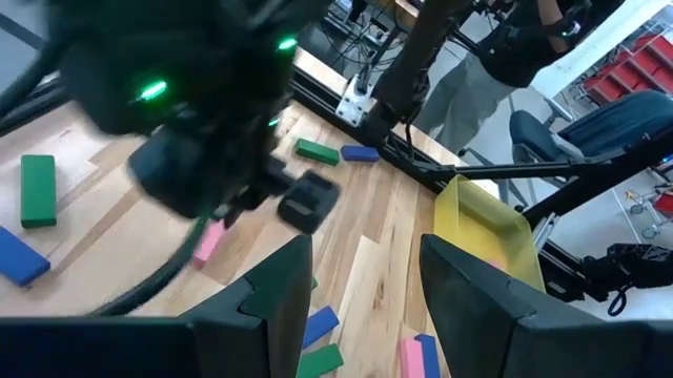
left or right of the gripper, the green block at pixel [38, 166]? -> Left
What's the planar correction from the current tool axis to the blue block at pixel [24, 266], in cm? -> 27.3 cm left, 9.9 cm down
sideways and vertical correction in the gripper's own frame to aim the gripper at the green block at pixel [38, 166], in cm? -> 30.5 cm left, 3.4 cm down
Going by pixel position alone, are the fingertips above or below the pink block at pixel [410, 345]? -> Above
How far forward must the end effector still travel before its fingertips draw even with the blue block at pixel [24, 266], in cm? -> 14.6 cm
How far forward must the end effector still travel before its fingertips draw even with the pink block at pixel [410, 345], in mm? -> 243 mm
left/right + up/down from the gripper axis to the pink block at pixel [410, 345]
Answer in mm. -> 81 mm right, 277 mm down
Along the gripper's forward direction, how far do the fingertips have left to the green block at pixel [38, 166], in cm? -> 22.1 cm
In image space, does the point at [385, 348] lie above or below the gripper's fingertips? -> Below
